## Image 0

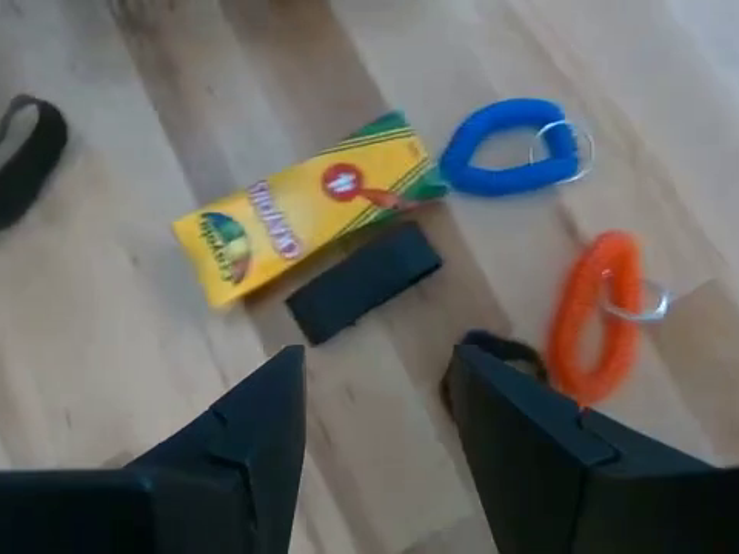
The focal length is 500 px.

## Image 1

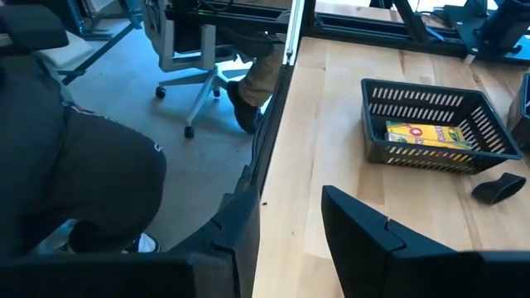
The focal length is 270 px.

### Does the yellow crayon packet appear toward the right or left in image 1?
right

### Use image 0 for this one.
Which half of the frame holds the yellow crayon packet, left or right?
left

